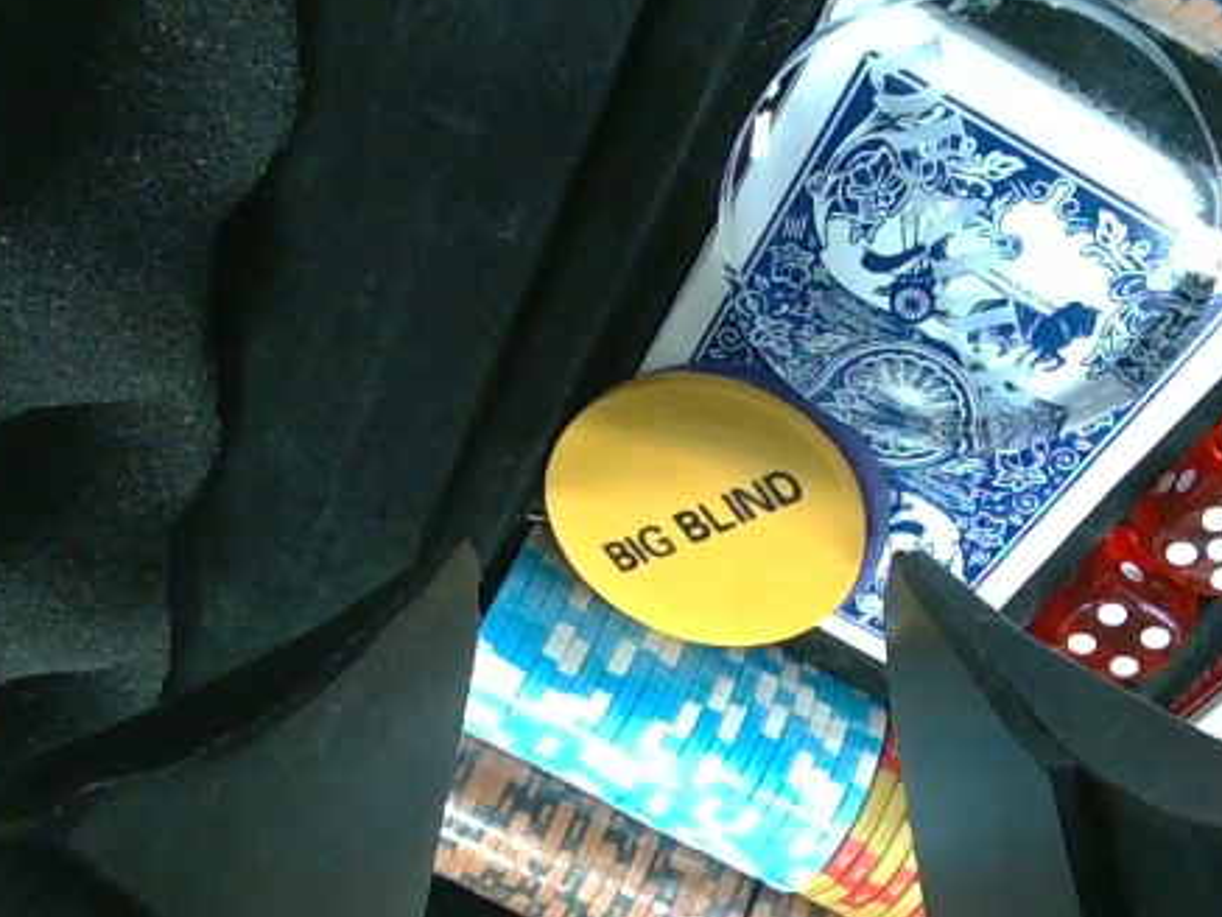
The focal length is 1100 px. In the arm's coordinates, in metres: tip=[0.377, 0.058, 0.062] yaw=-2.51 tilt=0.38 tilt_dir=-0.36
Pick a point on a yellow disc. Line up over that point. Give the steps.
Yellow disc: at (706, 507)
Where the gripper would land: (700, 530)
Error right in the picture ≈ 0.000 m
Error up in the picture ≈ 0.004 m
Picture right, in the arm's axes = (cos(yaw), sin(yaw)) = (cos(-2.51), sin(-2.51)) = (-0.807, -0.590)
Picture up, in the arm's axes = (-sin(yaw), cos(yaw)) = (0.590, -0.807)
Move = error right * picture right + error up * picture up = 0.000 * (-0.807, -0.590) + 0.004 * (0.590, -0.807) = (0.002, -0.003) m
New position = tip + move = (0.377, 0.058) + (0.002, -0.003) = (0.379, 0.055) m
Distance to move = sqrt(0.002^2 + (-0.003)^2) = 0.004 m
Lined up before moving (within 0.02 m)? 0.004 < 0.02, so yes
